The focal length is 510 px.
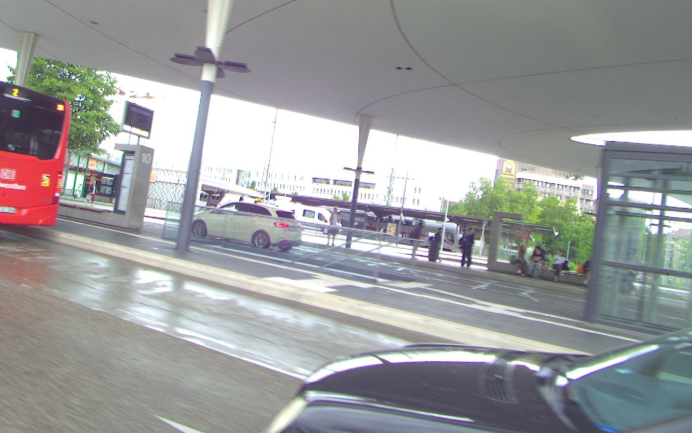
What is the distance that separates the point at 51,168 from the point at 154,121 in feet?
20.8

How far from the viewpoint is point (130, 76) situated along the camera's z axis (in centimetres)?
2600

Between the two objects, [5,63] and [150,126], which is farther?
[5,63]

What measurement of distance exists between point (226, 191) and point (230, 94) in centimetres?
3511

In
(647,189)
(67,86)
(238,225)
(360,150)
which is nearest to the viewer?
(647,189)

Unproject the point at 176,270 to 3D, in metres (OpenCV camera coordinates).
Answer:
(-3.13, 0.95, 9.20)

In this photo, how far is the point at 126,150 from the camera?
602 inches

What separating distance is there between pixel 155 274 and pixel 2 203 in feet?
11.8

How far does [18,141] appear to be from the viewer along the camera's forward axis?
949 cm

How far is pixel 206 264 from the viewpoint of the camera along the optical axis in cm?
955

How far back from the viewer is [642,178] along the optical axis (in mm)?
9644

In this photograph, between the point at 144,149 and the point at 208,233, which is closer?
the point at 144,149

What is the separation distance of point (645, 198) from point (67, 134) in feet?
37.2

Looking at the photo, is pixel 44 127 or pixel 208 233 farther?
pixel 208 233

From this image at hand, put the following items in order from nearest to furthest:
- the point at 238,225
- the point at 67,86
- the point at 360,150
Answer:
the point at 238,225 → the point at 360,150 → the point at 67,86

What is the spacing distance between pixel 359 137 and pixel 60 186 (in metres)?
18.0

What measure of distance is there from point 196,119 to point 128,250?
3.24 meters

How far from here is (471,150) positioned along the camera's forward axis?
33457 millimetres

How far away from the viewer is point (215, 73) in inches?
449

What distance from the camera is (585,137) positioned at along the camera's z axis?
95.2 ft

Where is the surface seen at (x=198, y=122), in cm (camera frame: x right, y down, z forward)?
(-332, -203, 1124)

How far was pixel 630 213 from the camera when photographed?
36.7 ft

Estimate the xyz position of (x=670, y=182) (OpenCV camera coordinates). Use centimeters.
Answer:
(563, -58, 951)
